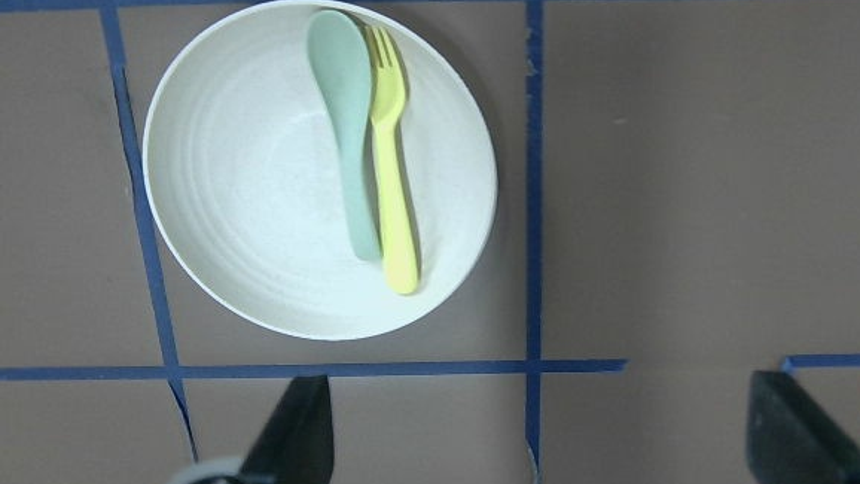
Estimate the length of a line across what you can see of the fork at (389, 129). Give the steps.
Real size: about 15.6 cm
Edges: (383, 29), (401, 293)
Apparent size = sqrt((401 - 383)^2 + (293 - 29)^2) = 265 px
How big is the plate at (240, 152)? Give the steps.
Real size: about 19.8 cm
Edges: (145, 169), (494, 169)
Apparent size = 494 - 145 = 349 px
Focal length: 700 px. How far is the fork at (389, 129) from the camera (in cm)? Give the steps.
Distance from the camera = focal length * real size / apparent size = 700 * 15.6 / 265 = 41.2 cm
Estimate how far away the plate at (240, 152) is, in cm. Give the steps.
Distance from the camera = focal length * real size / apparent size = 700 * 19.8 / 349 = 39.7 cm
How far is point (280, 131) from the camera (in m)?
0.411
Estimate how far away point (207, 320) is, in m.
0.453
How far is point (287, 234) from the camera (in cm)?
43.3
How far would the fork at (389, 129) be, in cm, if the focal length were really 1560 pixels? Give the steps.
Distance from the camera = focal length * real size / apparent size = 1560 * 15.6 / 265 = 91.8 cm
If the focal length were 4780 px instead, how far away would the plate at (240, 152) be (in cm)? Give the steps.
Distance from the camera = focal length * real size / apparent size = 4780 * 19.8 / 349 = 271.2 cm
